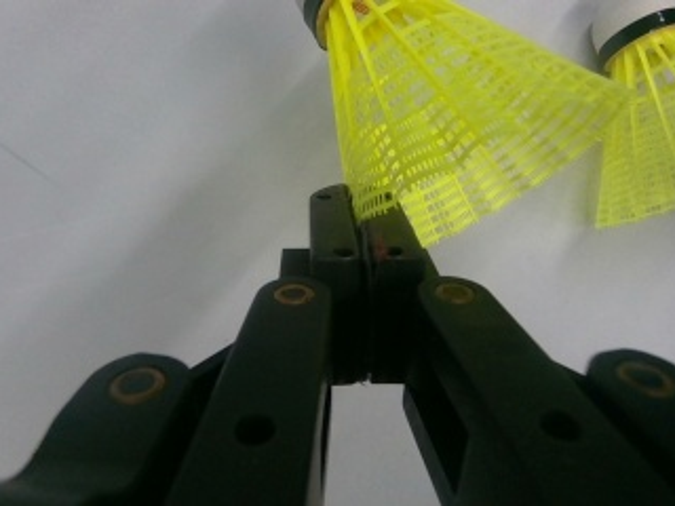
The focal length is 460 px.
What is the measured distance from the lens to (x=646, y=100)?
15.5 centimetres

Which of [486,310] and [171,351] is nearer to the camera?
[486,310]

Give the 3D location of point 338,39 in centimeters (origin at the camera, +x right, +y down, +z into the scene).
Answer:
(0.0, -4.8, 10.2)

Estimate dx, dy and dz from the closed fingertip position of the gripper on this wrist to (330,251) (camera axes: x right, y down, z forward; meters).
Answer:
(-0.003, 0.004, -0.018)

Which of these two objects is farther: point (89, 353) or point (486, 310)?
point (89, 353)

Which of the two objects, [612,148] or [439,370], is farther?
[612,148]

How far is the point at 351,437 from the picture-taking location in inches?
6.45

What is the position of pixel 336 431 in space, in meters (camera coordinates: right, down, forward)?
(-0.001, 0.063, 0.162)

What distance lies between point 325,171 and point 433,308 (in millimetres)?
92

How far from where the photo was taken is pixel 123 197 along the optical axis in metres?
0.143

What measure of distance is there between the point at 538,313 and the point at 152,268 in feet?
0.469

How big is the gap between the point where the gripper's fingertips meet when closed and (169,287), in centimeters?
7.1

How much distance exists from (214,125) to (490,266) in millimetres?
111

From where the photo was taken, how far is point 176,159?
14.6 cm

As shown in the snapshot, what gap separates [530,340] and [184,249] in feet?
0.369

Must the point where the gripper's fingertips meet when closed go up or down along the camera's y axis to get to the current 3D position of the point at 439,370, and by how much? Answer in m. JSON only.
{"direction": "down", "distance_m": 0.022}

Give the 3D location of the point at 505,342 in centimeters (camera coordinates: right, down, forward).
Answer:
(2.5, 1.3, 6.8)

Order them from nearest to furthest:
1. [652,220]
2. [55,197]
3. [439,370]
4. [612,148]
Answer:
[439,370] < [55,197] < [612,148] < [652,220]

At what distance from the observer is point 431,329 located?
0.241 feet

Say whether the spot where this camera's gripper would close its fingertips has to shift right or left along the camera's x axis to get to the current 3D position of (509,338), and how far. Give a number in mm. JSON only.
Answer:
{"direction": "right", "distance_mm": 24}

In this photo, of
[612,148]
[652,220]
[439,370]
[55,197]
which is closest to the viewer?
[439,370]

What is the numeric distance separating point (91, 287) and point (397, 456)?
0.121 meters

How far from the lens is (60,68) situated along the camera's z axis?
13.7cm

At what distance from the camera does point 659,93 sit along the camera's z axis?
0.153 m

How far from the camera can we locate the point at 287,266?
0.313 ft

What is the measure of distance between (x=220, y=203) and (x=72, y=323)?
0.196 ft

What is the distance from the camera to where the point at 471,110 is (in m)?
0.089
